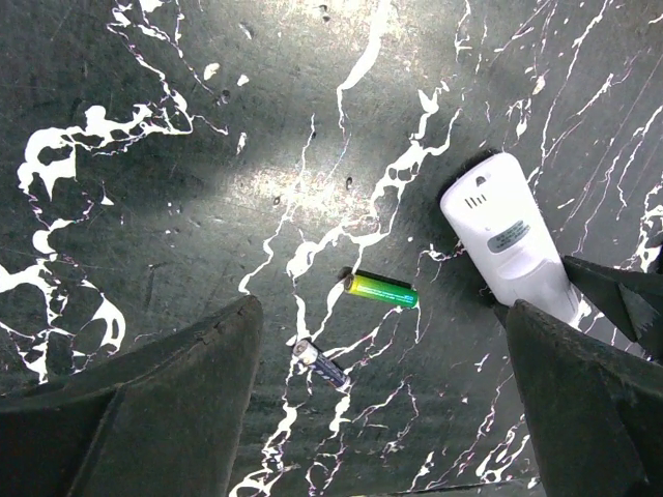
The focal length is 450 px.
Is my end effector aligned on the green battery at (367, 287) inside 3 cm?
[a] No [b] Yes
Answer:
a
